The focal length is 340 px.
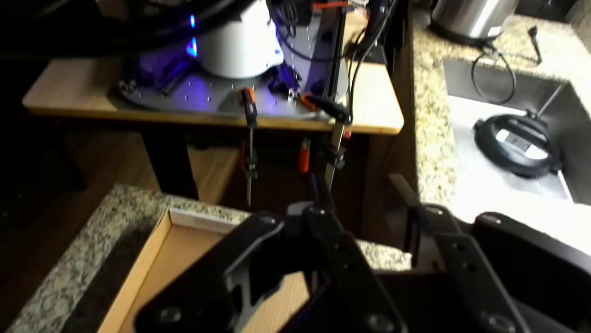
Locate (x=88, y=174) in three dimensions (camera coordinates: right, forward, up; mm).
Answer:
(-982, 1594, -35)

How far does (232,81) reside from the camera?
654 mm

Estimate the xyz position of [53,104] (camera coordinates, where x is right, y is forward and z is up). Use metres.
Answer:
(-0.414, 0.576, 0.107)

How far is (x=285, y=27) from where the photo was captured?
0.784 metres

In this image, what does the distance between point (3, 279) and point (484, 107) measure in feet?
6.097

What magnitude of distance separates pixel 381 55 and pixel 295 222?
30.54 inches

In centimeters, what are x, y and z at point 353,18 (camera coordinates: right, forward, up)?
(14.6, 87.9, 38.5)

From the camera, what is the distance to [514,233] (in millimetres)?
114

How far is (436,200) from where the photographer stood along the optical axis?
69.9 centimetres

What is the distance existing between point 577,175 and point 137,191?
45.36 inches

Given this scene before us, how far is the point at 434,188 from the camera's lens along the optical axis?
2.364 feet

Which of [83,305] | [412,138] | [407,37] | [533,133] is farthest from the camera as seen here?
[407,37]

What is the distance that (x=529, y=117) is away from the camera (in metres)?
1.159

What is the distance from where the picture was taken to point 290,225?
4.89 inches

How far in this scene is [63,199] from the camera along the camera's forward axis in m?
1.496

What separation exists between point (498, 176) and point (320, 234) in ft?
3.469

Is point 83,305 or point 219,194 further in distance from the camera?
point 219,194

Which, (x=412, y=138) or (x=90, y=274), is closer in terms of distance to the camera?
(x=90, y=274)

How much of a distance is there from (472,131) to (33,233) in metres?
1.720

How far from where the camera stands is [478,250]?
9.9 cm

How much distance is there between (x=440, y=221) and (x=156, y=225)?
501 mm

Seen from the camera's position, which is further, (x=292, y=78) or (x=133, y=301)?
(x=292, y=78)

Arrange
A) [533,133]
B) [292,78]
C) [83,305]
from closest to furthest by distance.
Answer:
1. [83,305]
2. [292,78]
3. [533,133]
